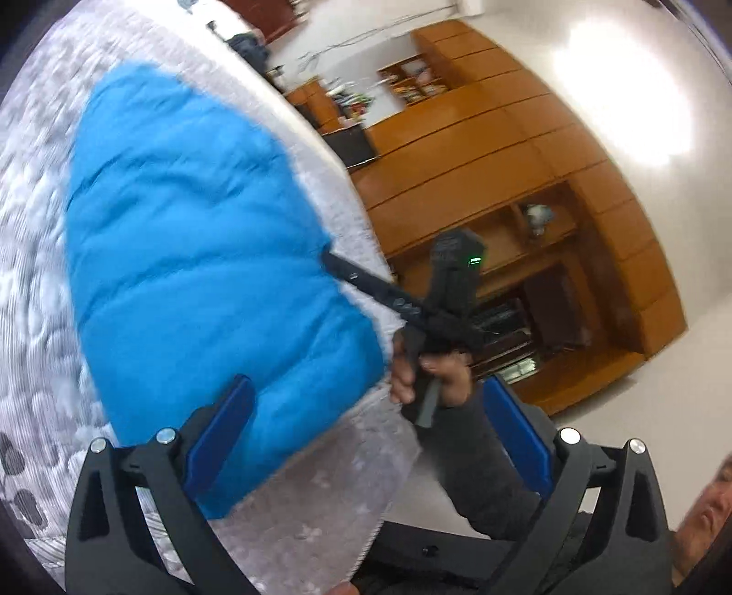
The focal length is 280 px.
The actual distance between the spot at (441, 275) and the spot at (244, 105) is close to 54.0 cm.
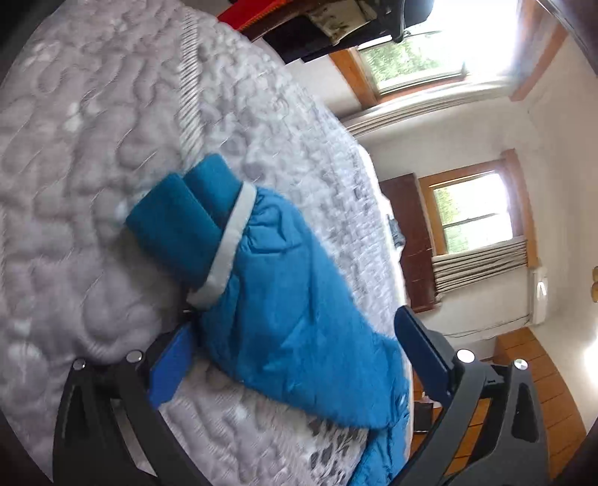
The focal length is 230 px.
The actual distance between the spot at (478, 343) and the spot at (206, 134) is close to 410.0 cm.
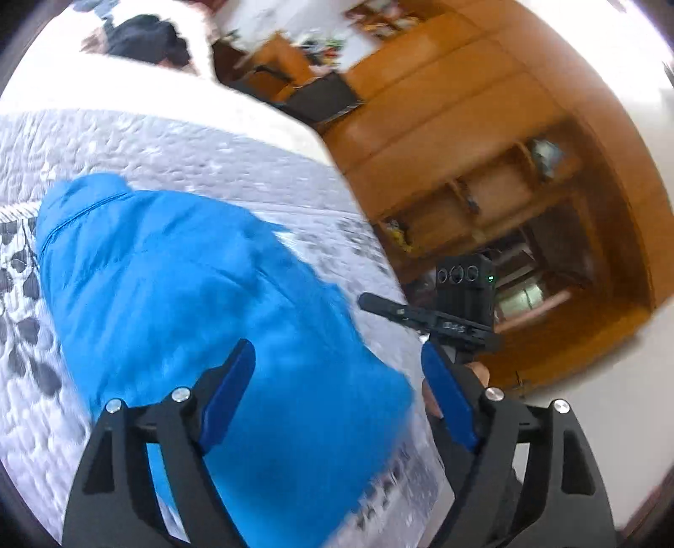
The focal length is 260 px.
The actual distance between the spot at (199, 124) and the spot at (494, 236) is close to 197.6 cm.
